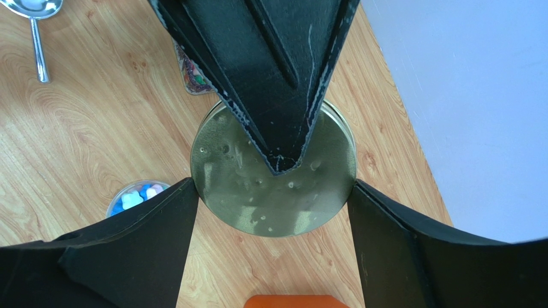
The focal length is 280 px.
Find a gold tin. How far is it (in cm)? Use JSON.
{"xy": [275, 206], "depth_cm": 13.7}
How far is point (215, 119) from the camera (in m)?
0.122
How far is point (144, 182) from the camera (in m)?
0.351
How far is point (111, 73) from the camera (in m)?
0.336
